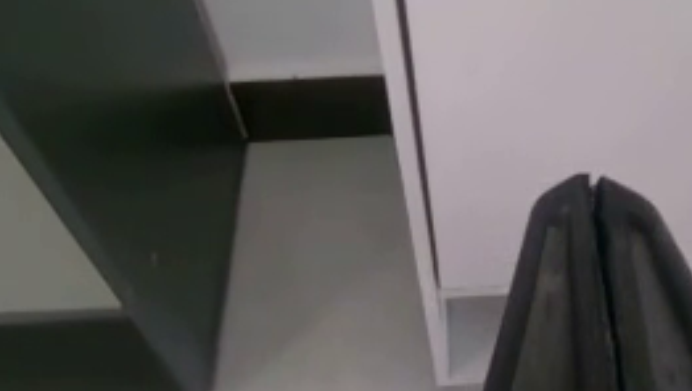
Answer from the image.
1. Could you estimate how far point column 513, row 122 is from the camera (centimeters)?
37.1 centimeters
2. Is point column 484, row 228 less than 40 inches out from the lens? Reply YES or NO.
YES
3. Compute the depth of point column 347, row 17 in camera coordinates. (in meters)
0.626 meters
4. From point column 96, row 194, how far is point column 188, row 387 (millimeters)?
165 millimeters
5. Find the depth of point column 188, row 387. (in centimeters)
56.9 centimeters
